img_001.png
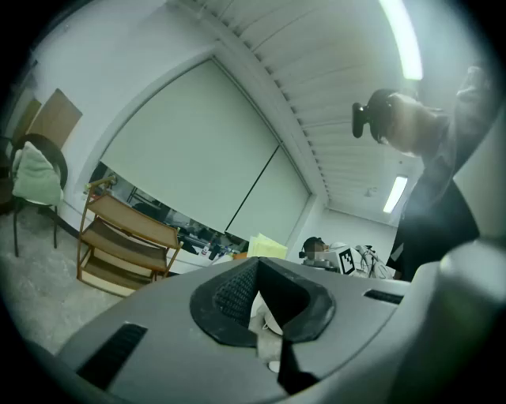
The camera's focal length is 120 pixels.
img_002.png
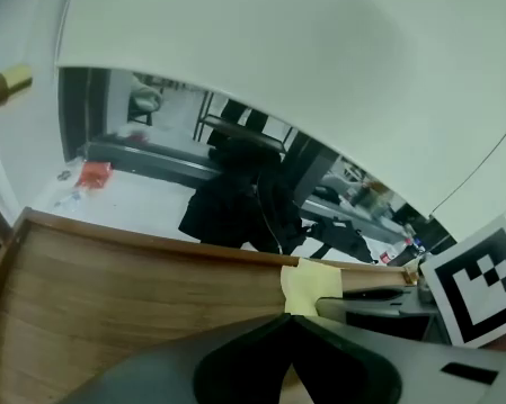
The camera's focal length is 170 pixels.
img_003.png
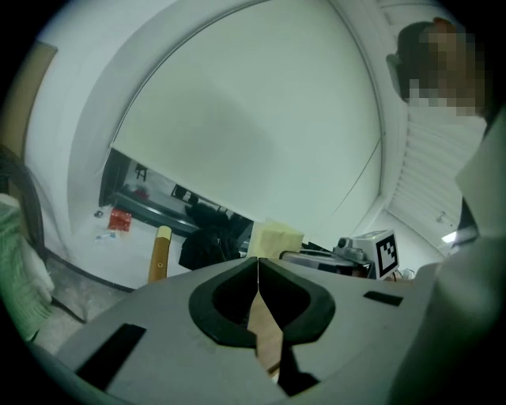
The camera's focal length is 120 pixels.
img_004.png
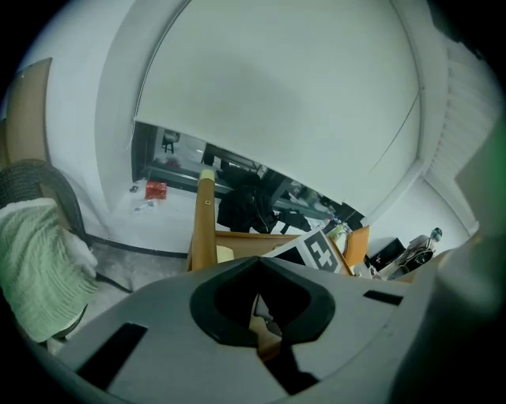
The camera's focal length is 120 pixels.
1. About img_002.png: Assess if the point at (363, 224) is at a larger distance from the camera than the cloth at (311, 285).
yes
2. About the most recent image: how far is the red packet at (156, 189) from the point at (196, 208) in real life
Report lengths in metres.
0.620 m
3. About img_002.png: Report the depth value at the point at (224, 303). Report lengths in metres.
0.144 m
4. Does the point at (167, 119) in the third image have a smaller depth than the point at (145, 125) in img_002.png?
yes
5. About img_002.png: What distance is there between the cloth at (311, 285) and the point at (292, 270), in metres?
0.029 m
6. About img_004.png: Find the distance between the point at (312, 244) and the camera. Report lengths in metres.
0.115 m
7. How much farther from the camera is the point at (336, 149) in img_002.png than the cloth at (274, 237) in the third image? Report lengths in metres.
0.319 m
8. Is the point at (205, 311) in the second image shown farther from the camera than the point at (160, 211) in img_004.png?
no
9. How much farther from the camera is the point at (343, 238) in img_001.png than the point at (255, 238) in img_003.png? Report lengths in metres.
2.594 m
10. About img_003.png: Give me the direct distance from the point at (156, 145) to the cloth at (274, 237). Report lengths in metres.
0.529 m
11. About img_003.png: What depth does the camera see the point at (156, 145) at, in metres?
0.360 m
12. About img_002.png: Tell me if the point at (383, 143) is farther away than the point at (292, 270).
yes
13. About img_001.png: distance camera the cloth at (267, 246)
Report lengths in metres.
0.194 m
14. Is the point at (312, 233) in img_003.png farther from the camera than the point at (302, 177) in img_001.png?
no
